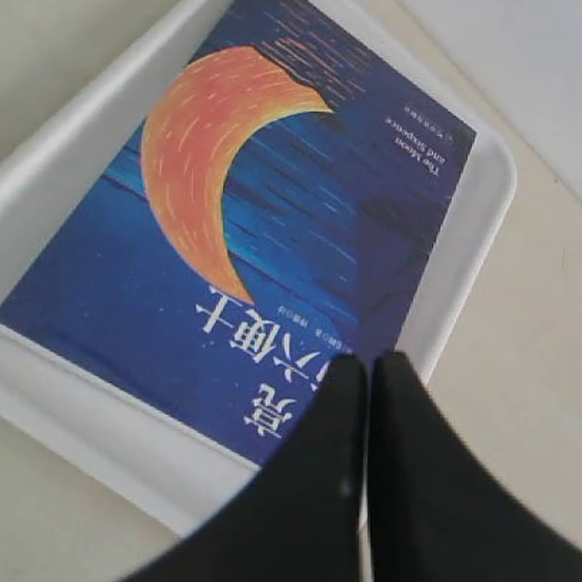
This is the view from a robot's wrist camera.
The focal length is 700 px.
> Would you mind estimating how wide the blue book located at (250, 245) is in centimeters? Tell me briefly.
About 14.7 cm across.
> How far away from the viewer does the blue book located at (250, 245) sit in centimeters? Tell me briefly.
About 30.6 cm.
